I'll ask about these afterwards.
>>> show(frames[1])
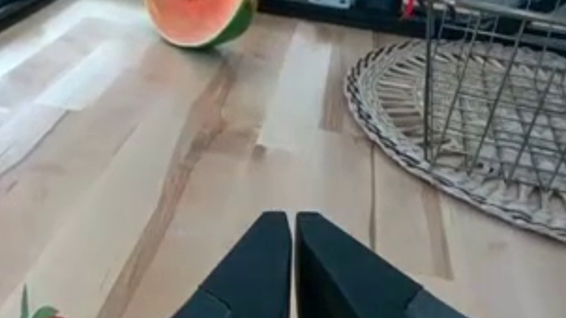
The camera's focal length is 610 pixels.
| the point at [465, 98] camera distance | 456 mm |
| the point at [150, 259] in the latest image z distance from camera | 277 mm |
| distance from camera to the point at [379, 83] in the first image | 450 mm |
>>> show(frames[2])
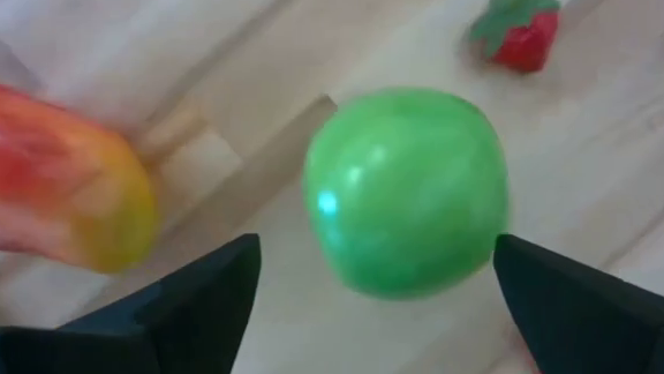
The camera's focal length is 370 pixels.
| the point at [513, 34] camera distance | 157 mm |
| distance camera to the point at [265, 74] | 182 mm |
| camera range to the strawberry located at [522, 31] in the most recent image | 155 mm |
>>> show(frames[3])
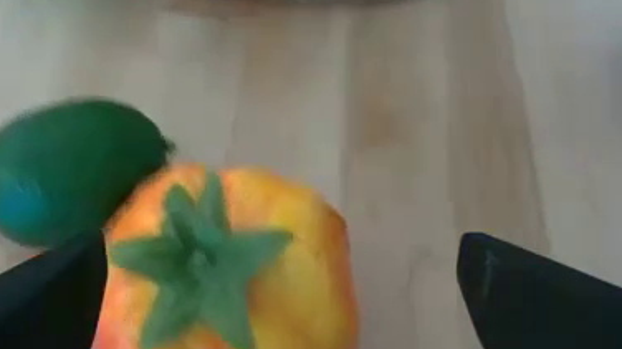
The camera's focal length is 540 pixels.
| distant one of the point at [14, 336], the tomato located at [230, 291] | The tomato located at [230, 291] |
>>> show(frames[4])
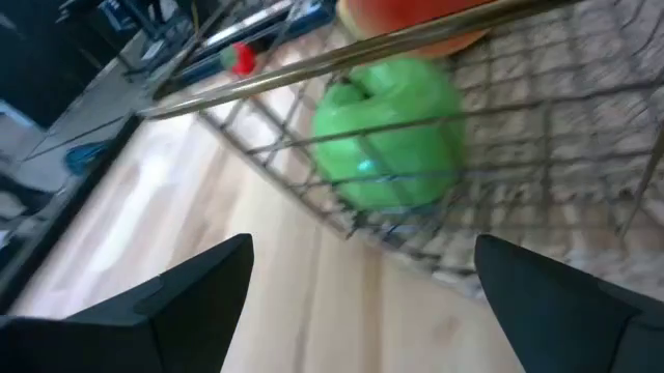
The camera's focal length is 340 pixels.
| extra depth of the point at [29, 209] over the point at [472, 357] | 2568 mm |
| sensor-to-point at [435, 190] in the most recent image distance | 160 mm |
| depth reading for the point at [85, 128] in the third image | 170 mm |
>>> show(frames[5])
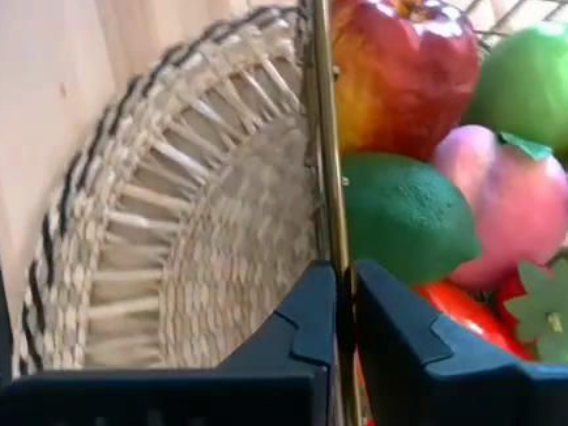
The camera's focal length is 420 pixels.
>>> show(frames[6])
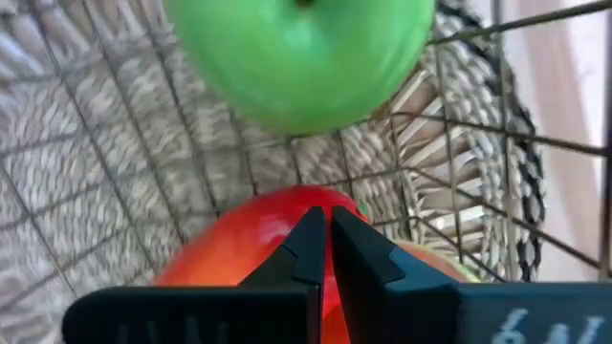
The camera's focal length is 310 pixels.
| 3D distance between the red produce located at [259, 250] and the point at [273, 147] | 63 mm |
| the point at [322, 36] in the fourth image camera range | 411 mm |
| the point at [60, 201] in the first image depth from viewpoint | 296 mm |
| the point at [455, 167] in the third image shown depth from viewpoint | 220 mm |
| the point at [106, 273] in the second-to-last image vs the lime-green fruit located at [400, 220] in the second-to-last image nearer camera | The lime-green fruit located at [400, 220] in the second-to-last image |
